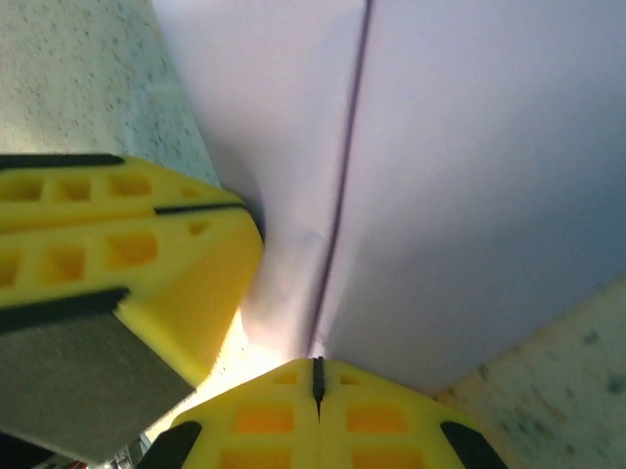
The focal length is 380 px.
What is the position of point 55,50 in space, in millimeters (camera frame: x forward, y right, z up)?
(175, -119, 87)

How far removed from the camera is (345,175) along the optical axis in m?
0.075

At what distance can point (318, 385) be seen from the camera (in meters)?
0.075

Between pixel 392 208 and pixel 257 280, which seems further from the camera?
pixel 257 280

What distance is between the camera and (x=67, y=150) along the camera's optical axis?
0.209 m

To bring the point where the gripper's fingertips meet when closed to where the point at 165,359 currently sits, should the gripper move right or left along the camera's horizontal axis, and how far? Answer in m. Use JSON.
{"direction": "left", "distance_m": 0.031}

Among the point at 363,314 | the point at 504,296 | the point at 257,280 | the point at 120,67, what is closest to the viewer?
the point at 504,296

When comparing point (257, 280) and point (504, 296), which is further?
point (257, 280)

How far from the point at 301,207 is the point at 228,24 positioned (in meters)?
0.044

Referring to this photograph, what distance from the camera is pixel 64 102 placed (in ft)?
0.616

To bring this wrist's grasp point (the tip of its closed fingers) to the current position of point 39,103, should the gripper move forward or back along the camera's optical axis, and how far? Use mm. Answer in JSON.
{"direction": "forward", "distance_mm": 127}

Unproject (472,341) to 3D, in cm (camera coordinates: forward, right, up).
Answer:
(6.7, 2.8, -1.8)

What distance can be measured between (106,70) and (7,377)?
0.120 metres

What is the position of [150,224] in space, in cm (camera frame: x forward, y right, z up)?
(8.2, -3.5, 0.3)

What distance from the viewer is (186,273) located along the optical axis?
0.075 m

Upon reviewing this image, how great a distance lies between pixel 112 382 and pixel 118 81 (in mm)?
110

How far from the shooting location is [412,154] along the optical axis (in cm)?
6.4

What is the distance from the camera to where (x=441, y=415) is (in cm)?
6.4

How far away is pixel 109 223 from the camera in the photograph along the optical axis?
0.080m

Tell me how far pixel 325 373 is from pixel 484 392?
3.1cm

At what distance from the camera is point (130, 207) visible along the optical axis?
8.5 centimetres

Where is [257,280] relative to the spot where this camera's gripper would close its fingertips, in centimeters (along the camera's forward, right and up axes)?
(1.6, -1.7, 2.3)

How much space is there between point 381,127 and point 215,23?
1.98 inches

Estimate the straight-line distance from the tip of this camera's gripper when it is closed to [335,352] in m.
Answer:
0.008

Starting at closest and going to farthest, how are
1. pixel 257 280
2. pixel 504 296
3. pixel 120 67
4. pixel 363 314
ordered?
pixel 504 296
pixel 363 314
pixel 257 280
pixel 120 67

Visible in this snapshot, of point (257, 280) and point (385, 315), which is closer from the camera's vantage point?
point (385, 315)

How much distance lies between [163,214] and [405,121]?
0.056 meters
